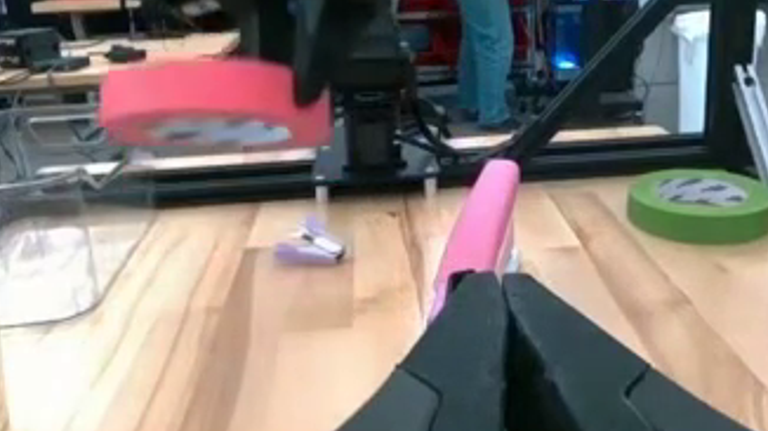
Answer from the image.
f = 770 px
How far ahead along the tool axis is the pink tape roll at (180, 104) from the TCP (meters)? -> Around 0.253 meters.
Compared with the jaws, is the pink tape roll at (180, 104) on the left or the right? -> Left.
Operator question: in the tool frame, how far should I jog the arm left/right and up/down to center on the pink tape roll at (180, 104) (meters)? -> 0.131 meters to the left, 0.033 meters down.
